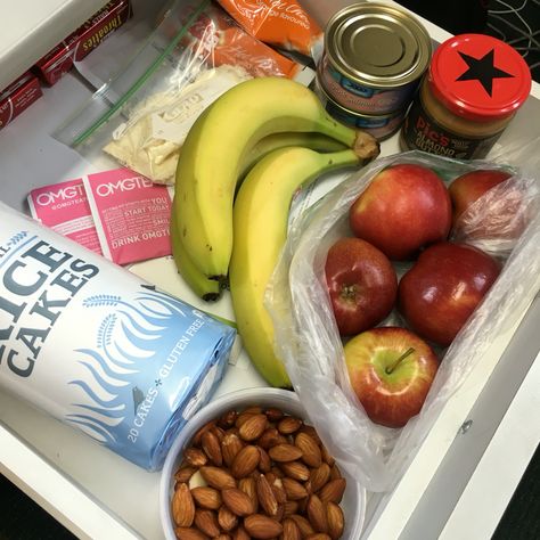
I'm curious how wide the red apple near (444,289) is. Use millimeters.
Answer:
72 mm
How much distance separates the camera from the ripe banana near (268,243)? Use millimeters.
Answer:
716 mm
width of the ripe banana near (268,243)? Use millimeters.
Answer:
35 mm
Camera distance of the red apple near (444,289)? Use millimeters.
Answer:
692 mm
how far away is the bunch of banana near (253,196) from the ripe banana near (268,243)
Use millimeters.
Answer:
39 mm
